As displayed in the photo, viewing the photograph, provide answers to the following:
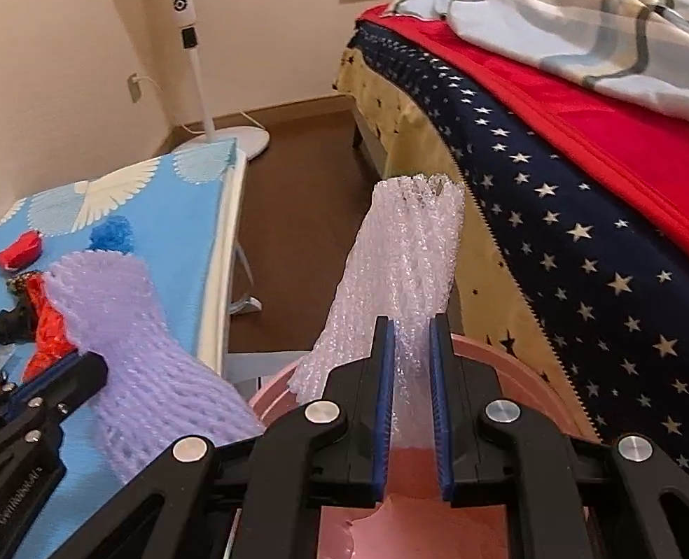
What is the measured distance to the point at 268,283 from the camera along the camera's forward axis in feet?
3.058

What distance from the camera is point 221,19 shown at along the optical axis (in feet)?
4.290

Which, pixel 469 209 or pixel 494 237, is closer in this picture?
pixel 494 237

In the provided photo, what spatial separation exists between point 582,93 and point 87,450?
0.477m

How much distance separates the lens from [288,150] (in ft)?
4.701

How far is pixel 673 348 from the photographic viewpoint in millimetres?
148

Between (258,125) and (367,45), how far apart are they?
893mm

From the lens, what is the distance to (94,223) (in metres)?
0.518

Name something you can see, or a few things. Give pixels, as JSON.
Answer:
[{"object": "white foam net", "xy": [404, 271]}, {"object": "pink bin", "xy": [411, 558]}]

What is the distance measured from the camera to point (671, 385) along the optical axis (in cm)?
15.2

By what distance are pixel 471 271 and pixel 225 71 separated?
141.8cm

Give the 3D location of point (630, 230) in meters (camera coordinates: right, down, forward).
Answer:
(0.143, -0.022, 0.181)

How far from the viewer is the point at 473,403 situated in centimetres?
8.5

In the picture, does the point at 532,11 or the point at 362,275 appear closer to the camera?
the point at 362,275

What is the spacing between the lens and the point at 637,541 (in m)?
0.045

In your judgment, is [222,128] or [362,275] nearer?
[362,275]

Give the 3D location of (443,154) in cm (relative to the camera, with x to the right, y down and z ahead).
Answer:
(9.8, -12.5, 41.1)

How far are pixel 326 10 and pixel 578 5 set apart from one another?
127.1 cm
